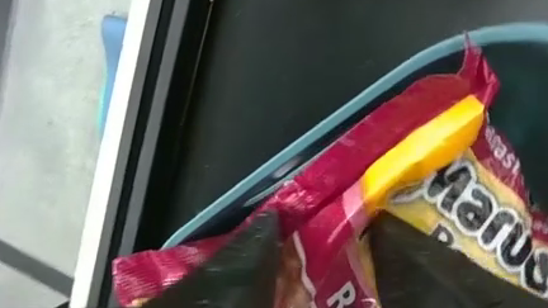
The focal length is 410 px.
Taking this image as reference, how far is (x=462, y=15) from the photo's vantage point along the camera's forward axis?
15.6 centimetres

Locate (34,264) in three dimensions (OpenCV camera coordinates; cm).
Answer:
(-78.1, 36.1, 135.8)

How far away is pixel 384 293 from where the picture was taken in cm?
9.1

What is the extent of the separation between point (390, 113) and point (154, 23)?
126 mm

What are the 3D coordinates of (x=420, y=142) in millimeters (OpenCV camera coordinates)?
(34, -3, 95)

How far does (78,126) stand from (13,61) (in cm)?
30.1

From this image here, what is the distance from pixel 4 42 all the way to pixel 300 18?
1422 mm

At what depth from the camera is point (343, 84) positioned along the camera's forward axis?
17.4cm

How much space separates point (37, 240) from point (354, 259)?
1487mm

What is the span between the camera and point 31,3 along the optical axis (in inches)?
48.64

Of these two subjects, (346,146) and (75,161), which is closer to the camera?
(346,146)

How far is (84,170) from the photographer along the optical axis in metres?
1.253

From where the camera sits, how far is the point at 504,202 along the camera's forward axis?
10.9 centimetres

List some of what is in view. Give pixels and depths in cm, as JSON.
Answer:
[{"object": "red-trimmed packet", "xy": [435, 197], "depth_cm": 10.6}]

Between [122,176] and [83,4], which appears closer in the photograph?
[122,176]

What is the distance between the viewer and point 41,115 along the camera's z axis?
50.24 inches

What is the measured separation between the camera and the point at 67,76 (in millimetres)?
1228

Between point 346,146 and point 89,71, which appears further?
point 89,71
